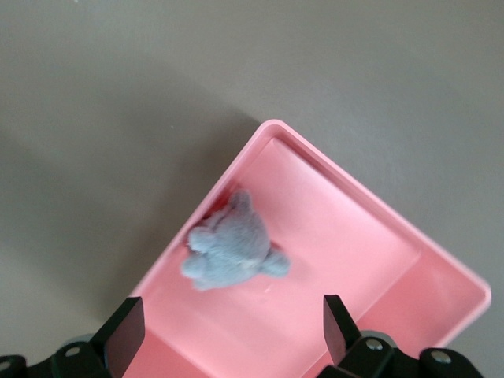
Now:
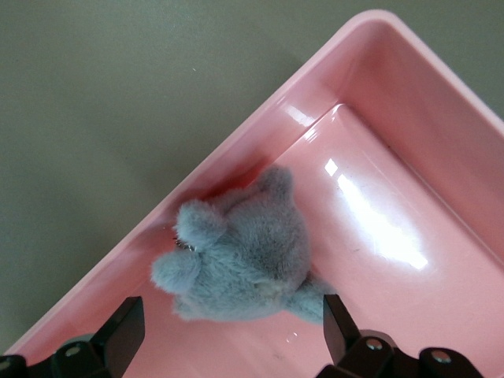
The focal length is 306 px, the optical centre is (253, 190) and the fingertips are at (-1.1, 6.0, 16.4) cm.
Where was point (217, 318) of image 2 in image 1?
[221, 286]
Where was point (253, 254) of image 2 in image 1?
[234, 248]
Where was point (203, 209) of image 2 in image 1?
[202, 232]
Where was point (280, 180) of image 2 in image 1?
[242, 200]
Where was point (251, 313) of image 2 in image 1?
[239, 279]
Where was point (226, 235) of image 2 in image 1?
[217, 241]
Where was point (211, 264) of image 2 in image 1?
[212, 258]
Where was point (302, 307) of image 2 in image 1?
[268, 270]
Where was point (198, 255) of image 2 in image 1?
[203, 255]
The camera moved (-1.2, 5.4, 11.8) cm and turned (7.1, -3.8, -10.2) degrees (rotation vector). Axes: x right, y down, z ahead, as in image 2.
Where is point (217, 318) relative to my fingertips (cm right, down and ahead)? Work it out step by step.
In image 1: (221, 286)
Lens distortion: small
Without the rotation = (221, 286) rotated by (-7.1, 3.8, 10.2) degrees = (220, 323)
Disparity in y = 323 - 318 = 5 px, too small to triangulate
Estimated depth ≈ 17.7 cm
Right of the camera = (x - centre x) × depth / focal length = (217 - 253) × 17.7 / 306 = -2.1 cm
Down from the camera = (y - centre y) × depth / focal length = (318 - 190) × 17.7 / 306 = 7.4 cm
From the fingertips = (right, down, depth) - fingertips = (-2.1, 7.4, 17.7) - (-1.1, 6.0, 16.4) = (-1.0, 1.4, 1.3) cm
Between the fingers? maybe
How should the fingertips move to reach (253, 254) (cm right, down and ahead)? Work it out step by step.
In image 1: (234, 248)
Lens distortion: small
Without the rotation = (234, 248) rotated by (-7.1, 3.8, 10.2) degrees = (240, 285)
Disparity in y = 285 - 254 = 31 px
Pixels from centre = 285 - 190 = 95 px
Depth = (focal length × move down - pixels from centre × move ahead) / disparity = (306 × 5.4 - 95 × 11.8) / 31 = (1652.4 - 1121) / 31 = 531.4 / 31 = 17.1 cm
Right of the camera = (x - centre x) × depth / focal length = (253 - 253) × 17.1 / 306 = 0.0 cm
Down from the camera = (y - centre y) × depth / focal length = (254 - 190) × 17.1 / 306 = 3.6 cm
From the fingertips = (right, down, depth) - fingertips = (0.0, 3.6, 17.1) - (-1.1, 6.0, 16.4) = (1.1, -2.4, 0.7) cm
Between the fingers? no
